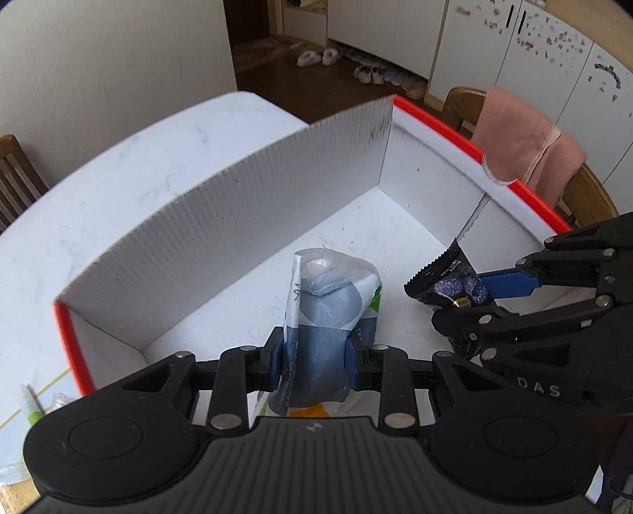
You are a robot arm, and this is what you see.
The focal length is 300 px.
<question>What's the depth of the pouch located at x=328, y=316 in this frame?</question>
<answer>roughly 13.5 centimeters</answer>
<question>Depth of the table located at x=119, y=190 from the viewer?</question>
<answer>roughly 30.4 centimeters</answer>
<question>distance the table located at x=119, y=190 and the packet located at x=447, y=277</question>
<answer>roughly 36.5 centimeters</answer>
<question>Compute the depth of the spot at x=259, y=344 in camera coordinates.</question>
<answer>roughly 21.9 centimeters</answer>
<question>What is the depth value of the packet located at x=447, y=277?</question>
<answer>roughly 16.7 centimeters</answer>
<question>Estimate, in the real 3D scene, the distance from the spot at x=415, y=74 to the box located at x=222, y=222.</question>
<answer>roughly 211.2 centimeters</answer>
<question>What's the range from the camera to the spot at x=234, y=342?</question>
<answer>roughly 21.9 centimeters</answer>
